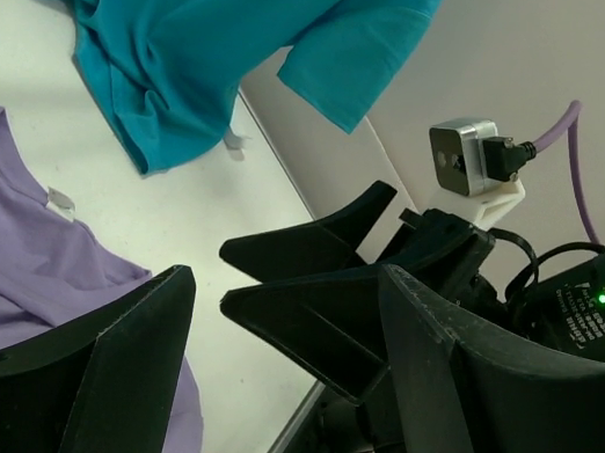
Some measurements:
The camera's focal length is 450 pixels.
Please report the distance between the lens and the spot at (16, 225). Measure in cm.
Approx. 36.4 cm
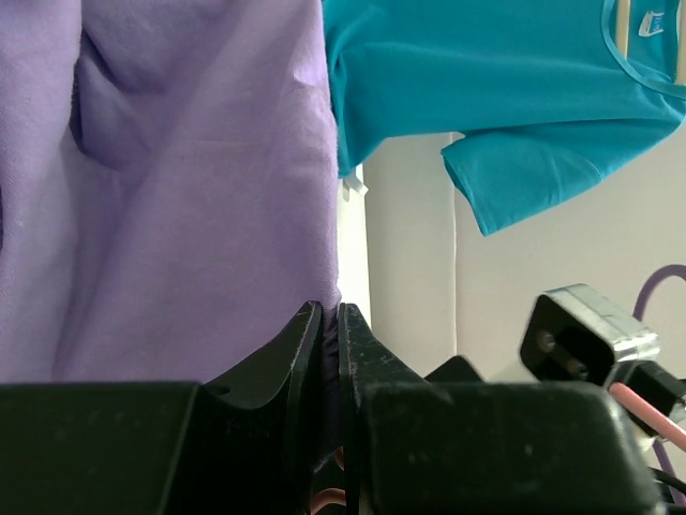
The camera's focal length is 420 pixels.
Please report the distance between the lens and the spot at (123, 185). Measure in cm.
Approx. 22.4 cm
